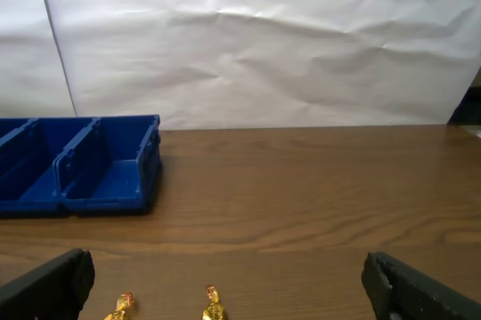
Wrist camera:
Which vertical direction in the image leads the gripper toward the gold-wrapped candy at [124, 308]?
Down.
If the goal is to move the gripper toward the gold-wrapped candy at [124, 308], is the correct sideways direction left or right?
Left.
fingertips short of the gold-wrapped candy at [124, 308] after moving the gripper 6.5 cm forward? Reply YES or NO.
YES.
